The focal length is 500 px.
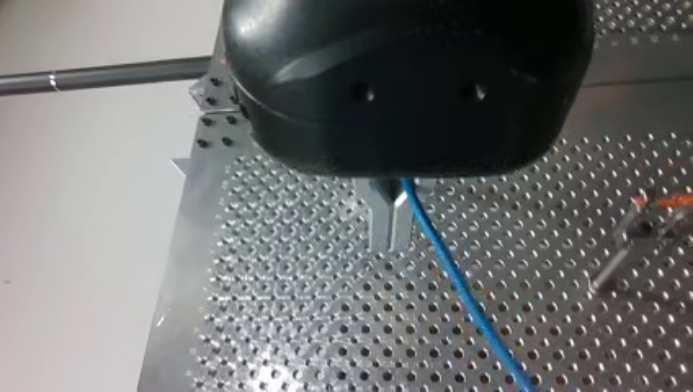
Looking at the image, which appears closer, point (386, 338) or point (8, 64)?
point (386, 338)

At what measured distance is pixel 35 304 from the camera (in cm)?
133.3

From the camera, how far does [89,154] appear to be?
1.54m

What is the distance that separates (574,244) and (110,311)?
3.920 feet

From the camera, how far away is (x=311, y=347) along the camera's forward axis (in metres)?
0.45

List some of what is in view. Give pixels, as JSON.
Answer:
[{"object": "blue cable", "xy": [460, 285]}]

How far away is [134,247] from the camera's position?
1361mm

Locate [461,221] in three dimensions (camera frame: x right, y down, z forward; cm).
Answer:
(10.7, 1.4, 47.7)

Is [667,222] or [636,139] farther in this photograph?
[636,139]

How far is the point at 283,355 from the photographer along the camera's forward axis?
0.45 metres

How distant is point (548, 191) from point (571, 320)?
0.12m

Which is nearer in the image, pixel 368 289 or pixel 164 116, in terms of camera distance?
pixel 368 289

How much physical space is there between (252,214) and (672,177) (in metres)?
0.41

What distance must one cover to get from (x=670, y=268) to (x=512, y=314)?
139 millimetres

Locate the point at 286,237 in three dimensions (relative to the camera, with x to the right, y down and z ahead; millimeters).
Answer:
(-65, 31, 503)

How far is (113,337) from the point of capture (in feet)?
4.11

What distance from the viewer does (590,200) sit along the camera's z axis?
1.524 ft

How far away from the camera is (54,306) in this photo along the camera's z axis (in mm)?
1319
